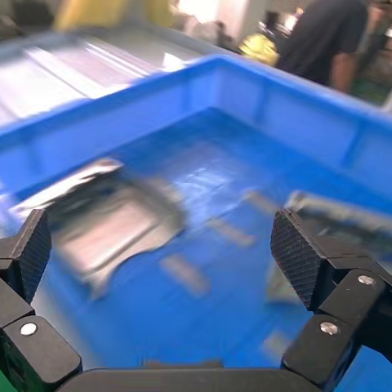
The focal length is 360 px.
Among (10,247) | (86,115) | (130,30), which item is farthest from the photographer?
(130,30)

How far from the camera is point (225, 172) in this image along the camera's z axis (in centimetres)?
39.4

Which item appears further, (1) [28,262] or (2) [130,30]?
(2) [130,30]

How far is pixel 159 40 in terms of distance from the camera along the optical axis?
66.7 centimetres

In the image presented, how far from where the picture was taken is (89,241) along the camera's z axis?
0.957 feet

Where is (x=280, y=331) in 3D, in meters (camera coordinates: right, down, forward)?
(0.058, 0.095, 0.259)

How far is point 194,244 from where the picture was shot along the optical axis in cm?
31.1

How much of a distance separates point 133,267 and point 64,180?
0.116 m

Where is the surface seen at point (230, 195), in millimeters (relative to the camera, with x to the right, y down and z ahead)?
(33, 0, 368)

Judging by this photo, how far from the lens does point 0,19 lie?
2167 millimetres

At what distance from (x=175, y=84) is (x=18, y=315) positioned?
1.262 ft

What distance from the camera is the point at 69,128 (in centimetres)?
35.2

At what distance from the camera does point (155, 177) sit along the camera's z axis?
0.372 metres

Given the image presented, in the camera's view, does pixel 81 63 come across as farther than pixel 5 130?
Yes

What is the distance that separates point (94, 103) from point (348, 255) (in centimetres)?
30.8

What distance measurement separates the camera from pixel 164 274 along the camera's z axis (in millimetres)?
282

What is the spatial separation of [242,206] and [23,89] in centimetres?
36.9
